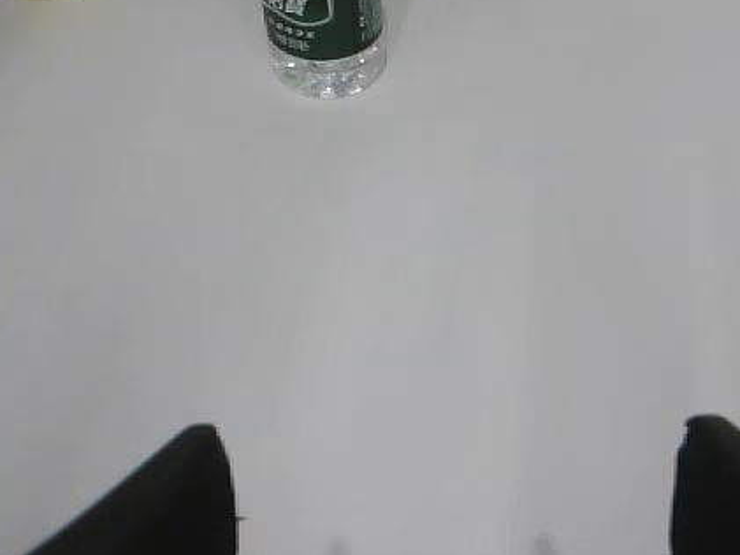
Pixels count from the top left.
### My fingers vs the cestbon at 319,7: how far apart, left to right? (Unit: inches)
left by 2.2

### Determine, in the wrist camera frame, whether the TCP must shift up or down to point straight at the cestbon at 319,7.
up

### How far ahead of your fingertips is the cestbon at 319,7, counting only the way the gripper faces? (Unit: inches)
11.9

